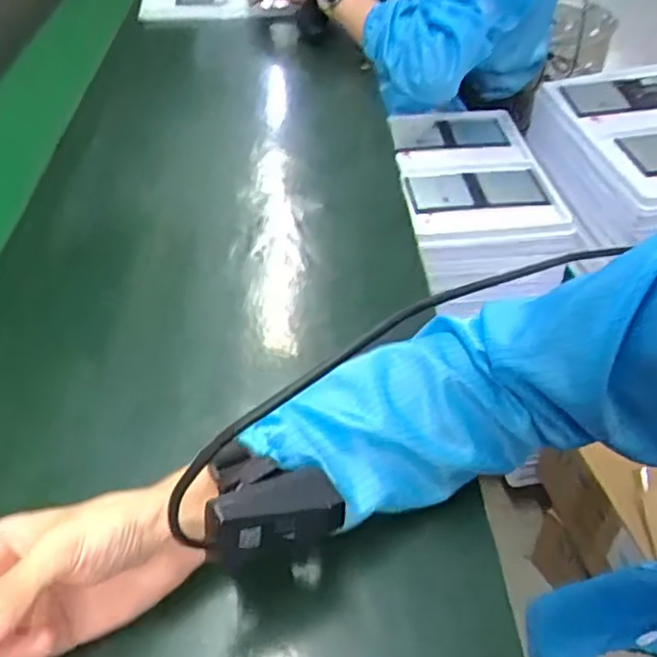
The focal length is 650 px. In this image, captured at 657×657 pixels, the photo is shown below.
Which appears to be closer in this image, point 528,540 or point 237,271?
point 237,271

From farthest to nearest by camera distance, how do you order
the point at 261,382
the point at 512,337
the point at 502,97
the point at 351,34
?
the point at 502,97 → the point at 351,34 → the point at 261,382 → the point at 512,337

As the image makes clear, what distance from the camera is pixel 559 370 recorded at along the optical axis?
1.193ft

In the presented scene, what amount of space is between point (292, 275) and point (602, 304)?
0.303 meters

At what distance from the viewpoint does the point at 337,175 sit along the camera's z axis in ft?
2.526

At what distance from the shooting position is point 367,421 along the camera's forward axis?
38.7cm

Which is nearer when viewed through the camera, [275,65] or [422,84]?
[422,84]

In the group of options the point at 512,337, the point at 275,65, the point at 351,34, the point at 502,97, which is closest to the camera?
the point at 512,337

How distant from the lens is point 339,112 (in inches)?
34.74

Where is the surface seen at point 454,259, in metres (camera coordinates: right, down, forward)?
(0.155, -0.085, 0.802)

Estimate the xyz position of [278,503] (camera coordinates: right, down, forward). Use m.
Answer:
(-0.025, 0.088, 0.329)

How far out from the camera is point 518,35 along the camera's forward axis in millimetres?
985

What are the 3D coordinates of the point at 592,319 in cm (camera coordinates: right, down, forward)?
(14.3, -0.5, 35.2)

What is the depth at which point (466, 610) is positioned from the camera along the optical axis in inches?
14.68

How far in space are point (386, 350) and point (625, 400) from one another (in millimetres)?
146

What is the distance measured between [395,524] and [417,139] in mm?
685

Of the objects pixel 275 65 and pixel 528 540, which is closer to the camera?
pixel 275 65

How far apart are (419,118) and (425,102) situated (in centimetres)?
2.9

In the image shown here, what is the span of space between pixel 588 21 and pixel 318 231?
140.4cm

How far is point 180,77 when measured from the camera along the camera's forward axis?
1.128m

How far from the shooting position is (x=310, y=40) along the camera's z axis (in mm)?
1004

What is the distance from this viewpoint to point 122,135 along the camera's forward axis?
1.166 meters

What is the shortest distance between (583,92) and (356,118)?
13.37 inches
